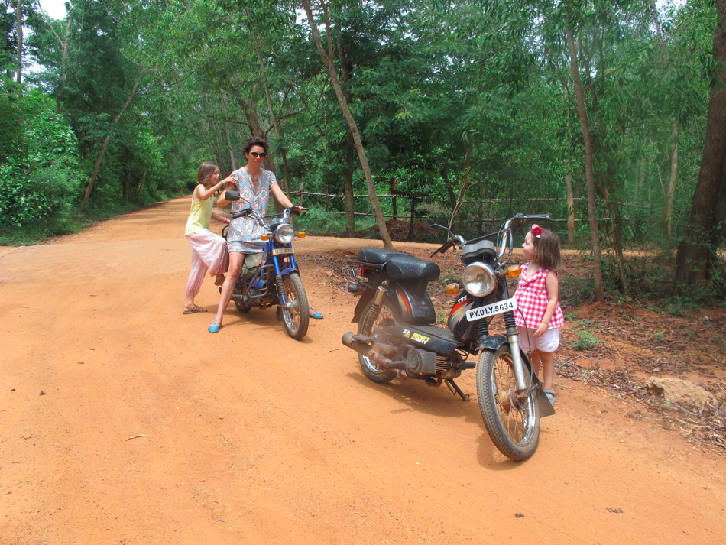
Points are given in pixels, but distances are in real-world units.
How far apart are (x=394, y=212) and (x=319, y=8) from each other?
900cm

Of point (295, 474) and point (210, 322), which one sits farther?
point (210, 322)

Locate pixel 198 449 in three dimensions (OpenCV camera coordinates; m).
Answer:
(-1.04, 1.11, 3.19)

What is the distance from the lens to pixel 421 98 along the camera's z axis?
10.9 metres

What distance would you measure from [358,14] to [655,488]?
11089mm

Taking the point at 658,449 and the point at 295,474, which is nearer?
the point at 295,474

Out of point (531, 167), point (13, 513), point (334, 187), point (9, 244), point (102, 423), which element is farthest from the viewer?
point (334, 187)

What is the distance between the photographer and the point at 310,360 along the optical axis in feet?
15.5

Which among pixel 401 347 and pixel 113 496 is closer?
pixel 113 496

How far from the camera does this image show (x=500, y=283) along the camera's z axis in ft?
11.2

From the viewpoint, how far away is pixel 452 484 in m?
2.93

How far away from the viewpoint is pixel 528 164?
1444cm

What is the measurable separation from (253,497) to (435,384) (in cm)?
158

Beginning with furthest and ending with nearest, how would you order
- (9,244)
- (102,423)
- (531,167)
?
(531,167) > (9,244) > (102,423)

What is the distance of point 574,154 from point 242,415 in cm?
618

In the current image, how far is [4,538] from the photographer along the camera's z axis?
2.38 meters

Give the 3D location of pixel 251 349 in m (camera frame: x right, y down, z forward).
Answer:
(-1.08, 0.75, 4.89)

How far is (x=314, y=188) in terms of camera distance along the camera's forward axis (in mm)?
22906

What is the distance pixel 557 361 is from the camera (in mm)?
5160

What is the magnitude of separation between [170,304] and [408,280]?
3622 mm

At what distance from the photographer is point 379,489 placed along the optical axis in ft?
9.37

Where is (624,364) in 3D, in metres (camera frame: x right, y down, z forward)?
(2.64, 0.93, 5.10)

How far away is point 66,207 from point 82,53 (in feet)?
32.0
